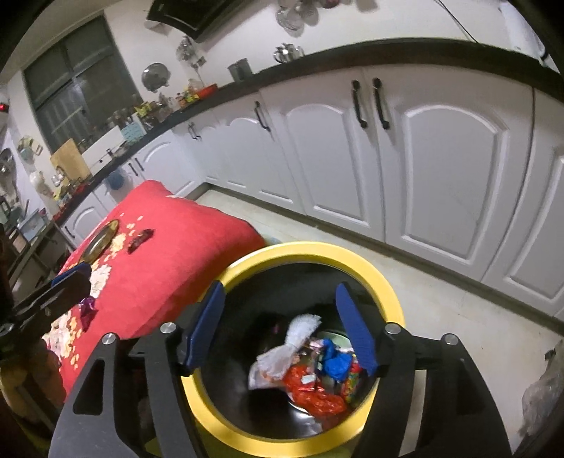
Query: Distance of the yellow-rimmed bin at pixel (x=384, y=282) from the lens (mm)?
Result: The depth is 209 mm.
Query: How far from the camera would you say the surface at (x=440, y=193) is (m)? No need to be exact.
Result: 0.43 m, roughly.
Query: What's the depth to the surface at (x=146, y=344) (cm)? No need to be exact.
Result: Roughly 6 cm.
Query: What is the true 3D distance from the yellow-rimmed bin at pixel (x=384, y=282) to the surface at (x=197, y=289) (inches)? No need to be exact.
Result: Around 9 in, point to point.
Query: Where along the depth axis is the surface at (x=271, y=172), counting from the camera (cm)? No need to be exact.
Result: Depth: 96 cm.
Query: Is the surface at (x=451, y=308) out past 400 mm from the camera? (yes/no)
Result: yes
